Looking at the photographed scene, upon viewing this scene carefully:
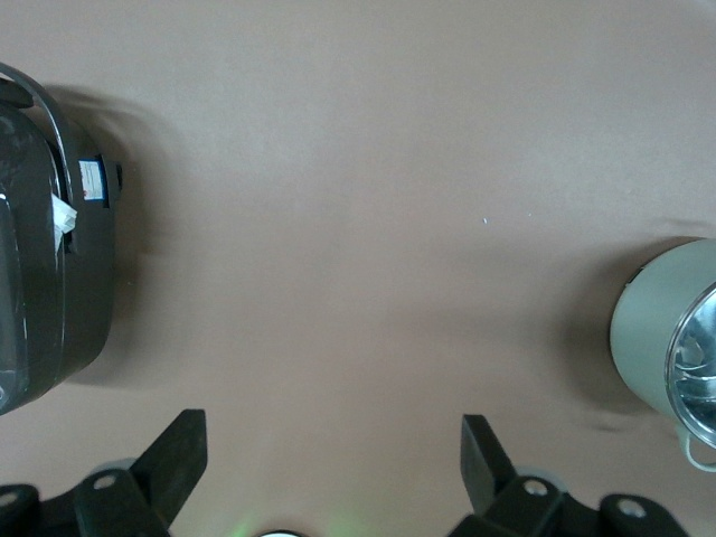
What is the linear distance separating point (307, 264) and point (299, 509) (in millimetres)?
396

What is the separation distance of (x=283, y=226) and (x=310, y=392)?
0.812ft

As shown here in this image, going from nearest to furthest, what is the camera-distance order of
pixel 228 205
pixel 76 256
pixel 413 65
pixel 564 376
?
pixel 76 256 < pixel 413 65 < pixel 228 205 < pixel 564 376

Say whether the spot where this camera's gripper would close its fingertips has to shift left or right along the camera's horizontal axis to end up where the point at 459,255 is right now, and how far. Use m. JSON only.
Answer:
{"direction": "right", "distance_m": 0.145}

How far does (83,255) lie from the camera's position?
48.6 cm

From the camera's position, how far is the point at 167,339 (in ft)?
2.071

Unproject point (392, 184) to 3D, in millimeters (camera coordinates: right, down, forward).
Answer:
(41, -119, 581)

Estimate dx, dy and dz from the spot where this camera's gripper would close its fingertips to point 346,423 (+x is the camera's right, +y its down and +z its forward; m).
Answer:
(-0.013, 0.164, 0.489)

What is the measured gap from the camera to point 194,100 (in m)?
0.563

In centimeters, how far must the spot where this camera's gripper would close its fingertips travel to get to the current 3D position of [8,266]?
42.5

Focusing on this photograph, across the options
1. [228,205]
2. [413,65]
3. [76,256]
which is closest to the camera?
[76,256]

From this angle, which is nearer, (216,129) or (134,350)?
(216,129)

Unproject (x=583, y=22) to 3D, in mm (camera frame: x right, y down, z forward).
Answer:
(278, -313, 537)

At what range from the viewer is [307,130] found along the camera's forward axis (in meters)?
0.569

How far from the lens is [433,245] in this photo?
59.6cm

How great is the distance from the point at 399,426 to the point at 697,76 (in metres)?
0.616

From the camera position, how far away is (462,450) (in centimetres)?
15.5

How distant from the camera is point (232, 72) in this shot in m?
0.556

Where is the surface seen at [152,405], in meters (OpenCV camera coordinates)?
(-0.317, 0.200, 0.653)

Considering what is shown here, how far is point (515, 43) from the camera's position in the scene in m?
0.543

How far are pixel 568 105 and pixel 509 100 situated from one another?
0.254 feet

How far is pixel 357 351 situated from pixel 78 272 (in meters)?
0.363

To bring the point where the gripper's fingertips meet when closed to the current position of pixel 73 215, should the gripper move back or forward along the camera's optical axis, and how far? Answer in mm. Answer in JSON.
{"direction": "forward", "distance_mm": 286}

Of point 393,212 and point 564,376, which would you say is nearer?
point 393,212

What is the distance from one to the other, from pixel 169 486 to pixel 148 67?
1.923 feet

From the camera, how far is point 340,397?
0.644 meters

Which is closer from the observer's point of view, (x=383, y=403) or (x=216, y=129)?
(x=216, y=129)
